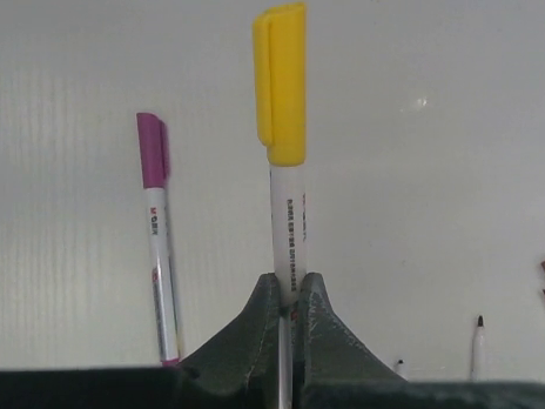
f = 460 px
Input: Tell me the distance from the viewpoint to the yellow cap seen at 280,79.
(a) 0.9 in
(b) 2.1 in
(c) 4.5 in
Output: (c) 4.5 in
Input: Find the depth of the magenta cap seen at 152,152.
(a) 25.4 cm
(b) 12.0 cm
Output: (a) 25.4 cm
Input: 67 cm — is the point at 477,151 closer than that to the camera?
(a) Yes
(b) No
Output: (a) Yes
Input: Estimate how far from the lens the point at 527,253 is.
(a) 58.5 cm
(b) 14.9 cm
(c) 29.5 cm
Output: (c) 29.5 cm
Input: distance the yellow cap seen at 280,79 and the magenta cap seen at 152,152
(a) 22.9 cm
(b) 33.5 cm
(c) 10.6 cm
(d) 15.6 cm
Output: (d) 15.6 cm
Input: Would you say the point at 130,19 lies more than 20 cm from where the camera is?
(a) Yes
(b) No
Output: (a) Yes
